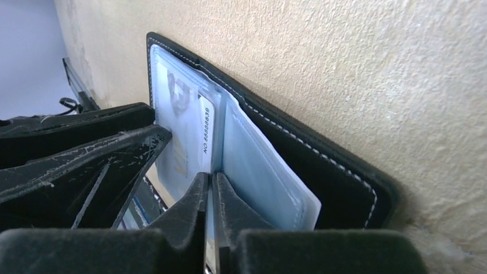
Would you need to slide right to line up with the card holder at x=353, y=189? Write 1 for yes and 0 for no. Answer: 1
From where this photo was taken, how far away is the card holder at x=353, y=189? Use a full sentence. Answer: Relative to the camera, the card holder at x=353, y=189 sits at a depth of 7.9 cm.
